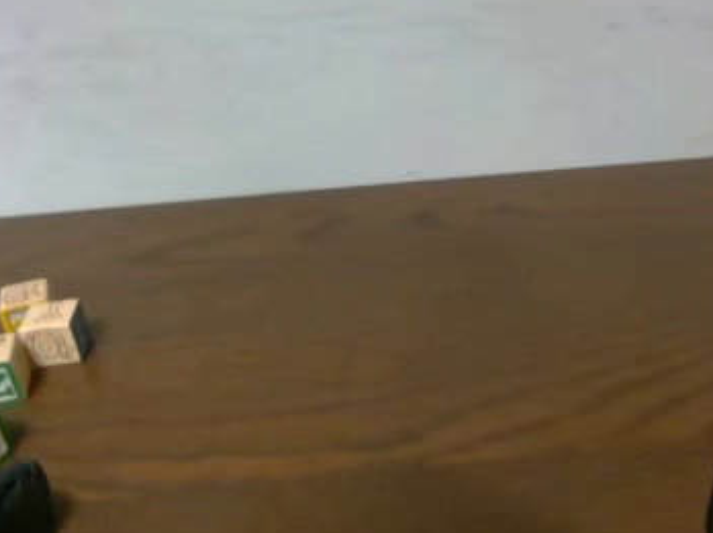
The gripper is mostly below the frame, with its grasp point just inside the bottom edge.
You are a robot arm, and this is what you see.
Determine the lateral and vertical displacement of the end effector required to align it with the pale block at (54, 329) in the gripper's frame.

Shift 188 millimetres to the left and 122 millimetres down.

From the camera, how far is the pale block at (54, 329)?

Estimated at 391 millimetres.

